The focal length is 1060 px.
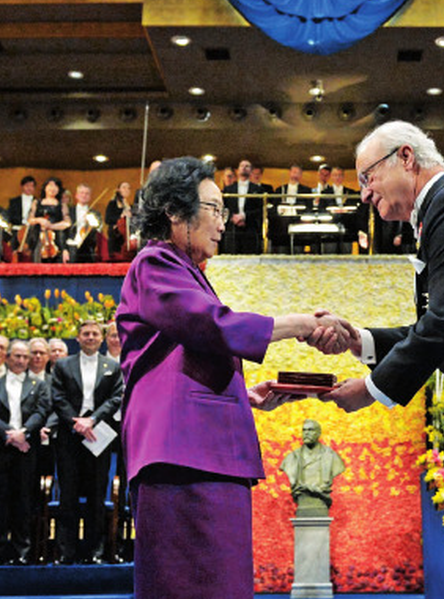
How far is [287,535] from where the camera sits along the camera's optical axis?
9146mm

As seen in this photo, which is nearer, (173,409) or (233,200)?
(173,409)

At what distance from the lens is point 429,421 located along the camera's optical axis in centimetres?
902

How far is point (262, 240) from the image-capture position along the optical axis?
420 inches

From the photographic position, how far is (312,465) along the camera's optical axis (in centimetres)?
900

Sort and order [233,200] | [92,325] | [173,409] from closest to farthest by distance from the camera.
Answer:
[173,409], [92,325], [233,200]

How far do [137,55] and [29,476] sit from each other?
28.8 feet

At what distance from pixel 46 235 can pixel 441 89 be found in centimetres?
637

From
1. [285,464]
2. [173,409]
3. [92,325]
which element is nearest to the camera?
[173,409]

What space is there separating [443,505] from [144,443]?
4397 mm

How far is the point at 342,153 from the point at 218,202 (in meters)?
13.8

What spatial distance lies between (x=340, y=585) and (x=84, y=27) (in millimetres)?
8023

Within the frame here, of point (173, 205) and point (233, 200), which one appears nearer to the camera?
point (173, 205)

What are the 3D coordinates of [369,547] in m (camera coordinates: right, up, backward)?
(1.27, -2.15, -9.10)

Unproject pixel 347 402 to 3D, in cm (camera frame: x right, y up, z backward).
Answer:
(30, -25, -253)

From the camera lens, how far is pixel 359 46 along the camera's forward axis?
1311 cm

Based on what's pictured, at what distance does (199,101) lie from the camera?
50.3ft

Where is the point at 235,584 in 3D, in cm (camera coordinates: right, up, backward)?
(3, -66, -244)

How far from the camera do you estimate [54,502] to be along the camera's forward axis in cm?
765

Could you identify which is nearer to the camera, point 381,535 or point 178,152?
point 381,535

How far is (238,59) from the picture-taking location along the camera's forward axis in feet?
44.9

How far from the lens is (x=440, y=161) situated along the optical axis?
2.63m

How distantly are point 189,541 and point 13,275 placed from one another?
26.8ft
